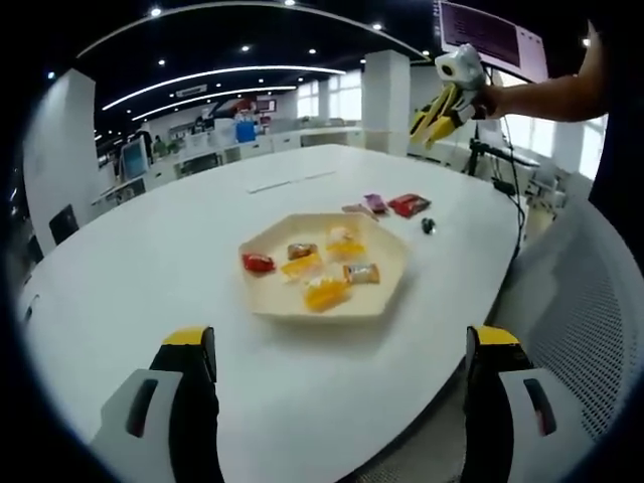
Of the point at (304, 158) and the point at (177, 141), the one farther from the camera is the point at (177, 141).
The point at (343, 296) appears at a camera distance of 22.3 cm.
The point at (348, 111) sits 494.8 cm from the camera.
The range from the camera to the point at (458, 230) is 35.7 cm.
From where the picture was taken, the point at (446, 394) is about 12.9 cm away.
